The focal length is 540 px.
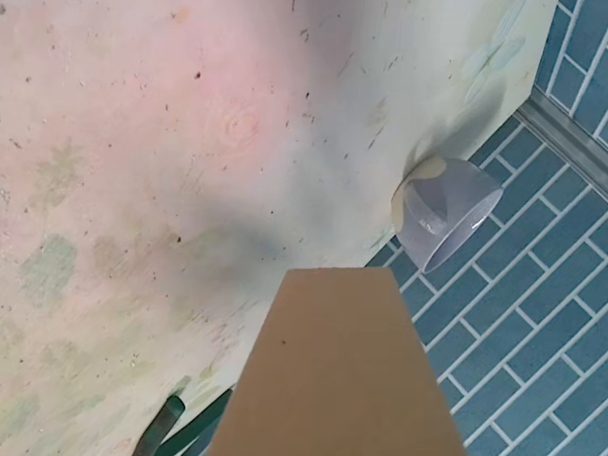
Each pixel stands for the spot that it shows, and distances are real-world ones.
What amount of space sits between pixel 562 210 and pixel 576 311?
132mm

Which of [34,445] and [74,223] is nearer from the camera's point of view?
[74,223]

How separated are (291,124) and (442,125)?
10.09 inches

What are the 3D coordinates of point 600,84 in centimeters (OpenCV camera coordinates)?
(34.3, -14.7, 65.1)

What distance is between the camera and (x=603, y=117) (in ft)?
2.27

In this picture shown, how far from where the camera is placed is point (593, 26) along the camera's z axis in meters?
0.60

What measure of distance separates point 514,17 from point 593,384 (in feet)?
1.48

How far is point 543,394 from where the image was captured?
2.294ft

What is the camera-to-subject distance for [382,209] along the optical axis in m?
0.62

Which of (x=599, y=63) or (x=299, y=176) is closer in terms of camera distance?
(x=299, y=176)

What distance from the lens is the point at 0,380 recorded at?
31.9 cm

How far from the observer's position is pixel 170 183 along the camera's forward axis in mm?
313

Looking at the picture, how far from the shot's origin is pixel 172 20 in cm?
24.4

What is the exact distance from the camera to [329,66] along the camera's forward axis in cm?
35.1

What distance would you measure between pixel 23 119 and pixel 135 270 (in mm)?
139

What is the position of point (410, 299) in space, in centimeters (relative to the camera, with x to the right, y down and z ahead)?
(15.3, 10.2, 77.3)

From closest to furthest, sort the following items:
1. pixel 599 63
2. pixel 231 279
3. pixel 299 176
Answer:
1. pixel 299 176
2. pixel 231 279
3. pixel 599 63

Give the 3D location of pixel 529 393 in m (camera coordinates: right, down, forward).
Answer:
(0.306, 0.212, 0.704)

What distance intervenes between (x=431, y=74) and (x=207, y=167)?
22.5 cm

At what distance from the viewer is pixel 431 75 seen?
46.9 centimetres

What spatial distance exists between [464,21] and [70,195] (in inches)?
12.79

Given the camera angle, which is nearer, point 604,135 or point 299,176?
point 299,176

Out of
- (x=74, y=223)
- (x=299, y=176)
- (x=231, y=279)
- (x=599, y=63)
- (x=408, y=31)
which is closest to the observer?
(x=74, y=223)
